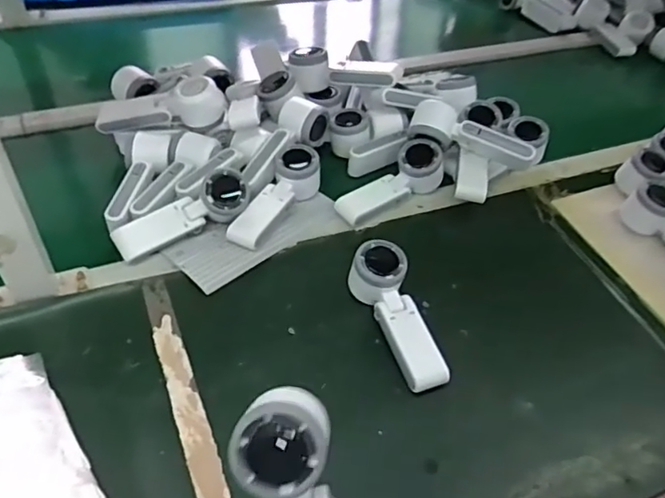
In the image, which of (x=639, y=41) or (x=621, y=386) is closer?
(x=621, y=386)

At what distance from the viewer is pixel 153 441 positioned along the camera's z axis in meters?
0.513

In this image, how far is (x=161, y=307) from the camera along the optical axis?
61.0cm

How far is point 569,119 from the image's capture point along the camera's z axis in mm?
1305

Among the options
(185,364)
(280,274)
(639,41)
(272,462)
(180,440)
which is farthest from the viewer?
(639,41)

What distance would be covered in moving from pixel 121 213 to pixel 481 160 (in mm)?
461

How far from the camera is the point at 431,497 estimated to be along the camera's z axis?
1.702 ft

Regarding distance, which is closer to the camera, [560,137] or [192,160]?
[192,160]

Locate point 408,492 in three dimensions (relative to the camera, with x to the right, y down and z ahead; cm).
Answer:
(7.1, 22.9, 53.6)

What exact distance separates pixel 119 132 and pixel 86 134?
1.370 ft

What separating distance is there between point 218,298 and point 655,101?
1.039 m

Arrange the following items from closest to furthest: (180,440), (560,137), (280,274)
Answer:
(180,440) → (280,274) → (560,137)

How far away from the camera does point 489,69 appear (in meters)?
1.323

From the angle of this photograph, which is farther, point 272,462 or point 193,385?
point 193,385

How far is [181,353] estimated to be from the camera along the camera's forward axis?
57.4cm

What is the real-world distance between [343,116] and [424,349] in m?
0.383

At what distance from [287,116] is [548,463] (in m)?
0.518

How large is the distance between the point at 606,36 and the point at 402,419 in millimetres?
953

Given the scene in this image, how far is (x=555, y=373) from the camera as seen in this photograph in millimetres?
613

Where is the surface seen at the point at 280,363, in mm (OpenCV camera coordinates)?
(-53, 116, 575)

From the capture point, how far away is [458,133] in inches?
29.59

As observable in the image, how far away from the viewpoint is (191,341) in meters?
0.583

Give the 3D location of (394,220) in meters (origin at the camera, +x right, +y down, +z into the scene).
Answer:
(0.079, -0.036, 0.728)
